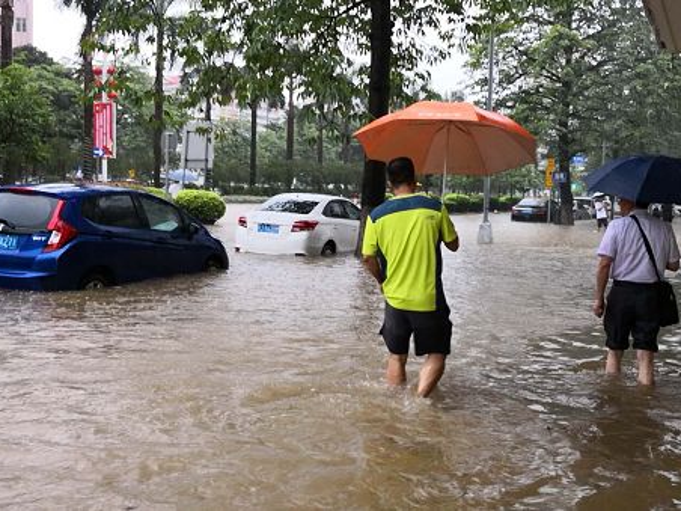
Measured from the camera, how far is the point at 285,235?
672 inches

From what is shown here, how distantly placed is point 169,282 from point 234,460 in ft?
25.2

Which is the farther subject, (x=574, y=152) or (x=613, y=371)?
(x=574, y=152)

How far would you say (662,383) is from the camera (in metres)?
7.09

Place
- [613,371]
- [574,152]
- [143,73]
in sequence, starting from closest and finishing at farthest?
[613,371], [574,152], [143,73]

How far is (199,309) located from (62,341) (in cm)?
238

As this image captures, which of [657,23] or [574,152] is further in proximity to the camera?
[574,152]

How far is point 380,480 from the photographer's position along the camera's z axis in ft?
15.0

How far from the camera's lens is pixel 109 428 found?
17.5 feet

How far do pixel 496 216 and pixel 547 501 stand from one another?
49431 mm

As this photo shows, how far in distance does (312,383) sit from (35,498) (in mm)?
2807

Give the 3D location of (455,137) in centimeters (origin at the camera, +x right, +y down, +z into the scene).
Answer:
(98, -100, 749)

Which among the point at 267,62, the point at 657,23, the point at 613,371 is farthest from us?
the point at 267,62

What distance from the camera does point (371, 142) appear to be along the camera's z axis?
7.38 metres

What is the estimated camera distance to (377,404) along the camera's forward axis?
606 cm

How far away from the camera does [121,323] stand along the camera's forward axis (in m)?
9.11

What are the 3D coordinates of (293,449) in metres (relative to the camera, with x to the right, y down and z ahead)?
(-0.27, 1.10, 5.03)

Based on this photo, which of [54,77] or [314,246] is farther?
[54,77]

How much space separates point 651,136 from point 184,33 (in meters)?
29.2

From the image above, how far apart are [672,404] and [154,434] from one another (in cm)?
369

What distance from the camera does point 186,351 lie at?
25.5 feet

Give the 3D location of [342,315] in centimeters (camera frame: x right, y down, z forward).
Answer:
(3, 70, 1027)

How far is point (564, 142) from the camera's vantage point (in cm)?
3976
